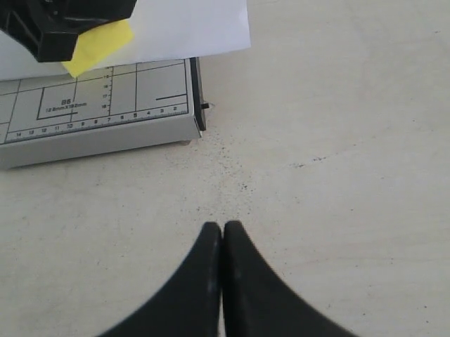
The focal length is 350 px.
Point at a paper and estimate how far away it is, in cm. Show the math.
Position in the image: (103, 40)
Endpoints: (63, 66), (128, 23)
Apparent size = sqrt((128 - 63)^2 + (66 - 23)^2) = 78 px
True size: about 6.2 cm
Distance = focal length * true size / apparent size = 350 * 6.2 / 78 = 27.8 cm
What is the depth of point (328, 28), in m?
0.33
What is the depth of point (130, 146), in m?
0.28
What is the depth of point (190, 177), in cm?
27.1
